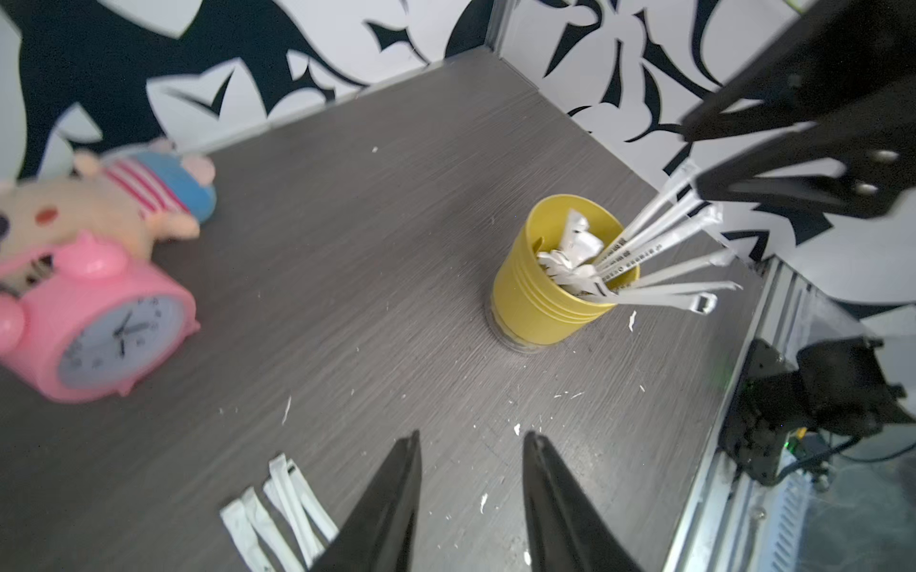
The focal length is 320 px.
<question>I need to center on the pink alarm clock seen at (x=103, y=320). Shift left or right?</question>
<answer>left</answer>
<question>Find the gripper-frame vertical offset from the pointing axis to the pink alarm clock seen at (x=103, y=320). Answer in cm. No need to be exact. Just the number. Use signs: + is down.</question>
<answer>5</answer>
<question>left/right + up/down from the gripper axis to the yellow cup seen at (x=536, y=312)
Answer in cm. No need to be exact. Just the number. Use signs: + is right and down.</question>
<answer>(7, 8)</answer>
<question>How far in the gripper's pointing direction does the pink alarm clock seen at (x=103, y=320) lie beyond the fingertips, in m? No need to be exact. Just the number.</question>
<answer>0.14</answer>
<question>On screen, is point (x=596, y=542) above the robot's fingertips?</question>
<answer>no</answer>
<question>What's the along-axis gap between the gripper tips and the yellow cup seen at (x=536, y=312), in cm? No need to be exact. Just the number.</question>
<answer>20</answer>
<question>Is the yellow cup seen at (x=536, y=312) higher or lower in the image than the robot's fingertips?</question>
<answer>higher</answer>
